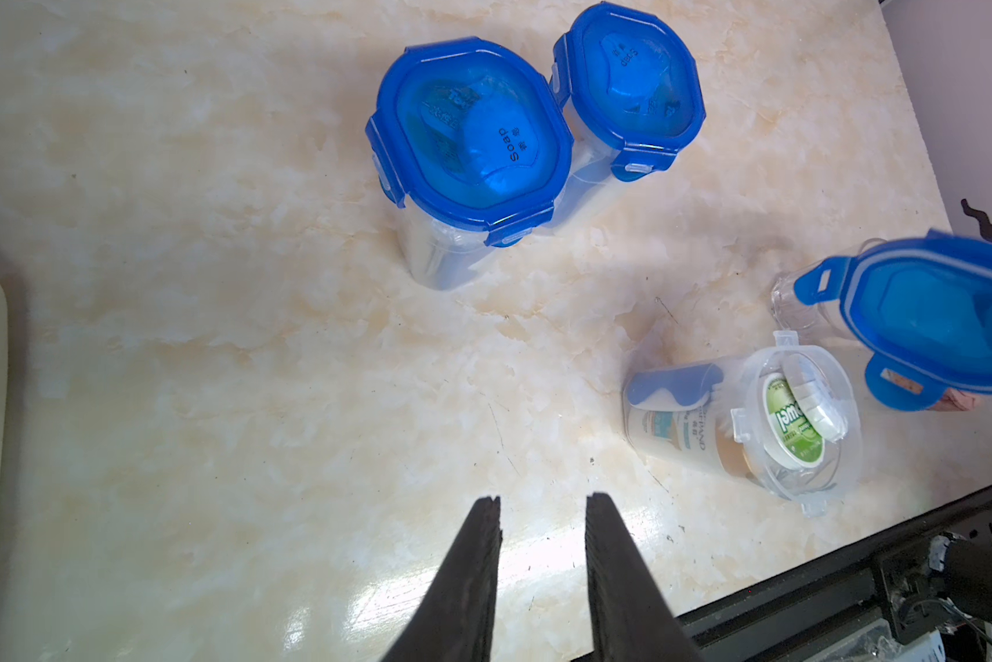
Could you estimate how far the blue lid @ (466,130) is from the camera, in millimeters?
164 mm

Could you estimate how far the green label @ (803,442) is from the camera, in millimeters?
197 mm

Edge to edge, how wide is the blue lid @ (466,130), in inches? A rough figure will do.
3 in

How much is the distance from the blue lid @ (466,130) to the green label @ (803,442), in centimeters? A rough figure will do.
22 cm

